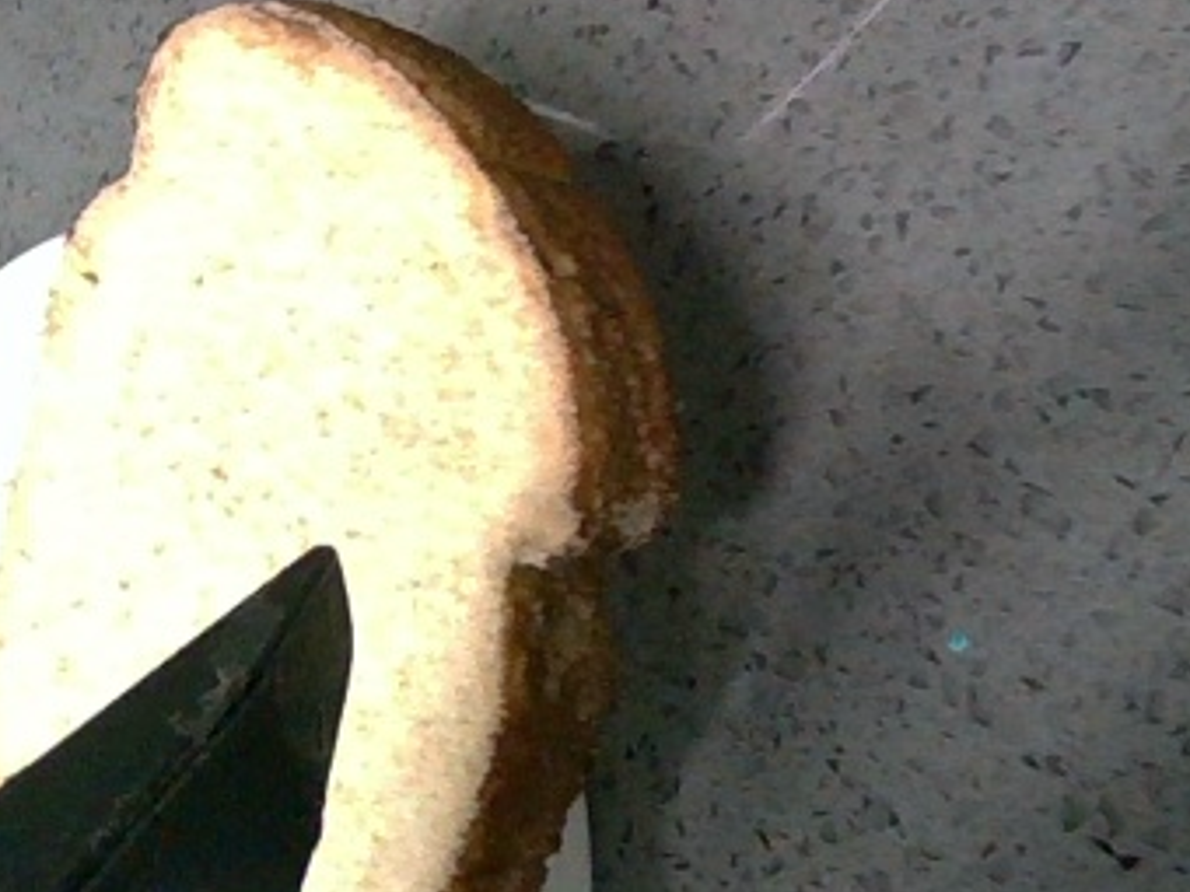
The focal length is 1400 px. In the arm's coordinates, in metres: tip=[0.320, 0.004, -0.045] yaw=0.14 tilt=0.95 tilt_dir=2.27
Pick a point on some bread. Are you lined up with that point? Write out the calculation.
Bread: at (323, 400)
Going straight down, the gripper lands at: (1122, 594)
Gap right in the image ≈ -0.074 m
Gap up in the image ≈ 0.020 m
Image right, in the arm's axes = (cos(yaw), sin(yaw)) = (cos(0.14), sin(0.14)) = (0.990, 0.140)
Image up, in the arm's axes = (-sin(yaw), cos(yaw)) = (-0.140, 0.990)
Move = gap right × image right + gap up × image up = -0.074 × (0.990, 0.140) + 0.020 × (-0.140, 0.990) = (-0.076, 0.009) m
Goal = tip + move = (0.320, 0.004) + (-0.076, 0.009) = (0.244, 0.013) m
Distance to move = √((-0.076)² + 0.009²) = 0.077 m
Lined up (within 0.02 m)? 0.077 ≥ 0.02, so no
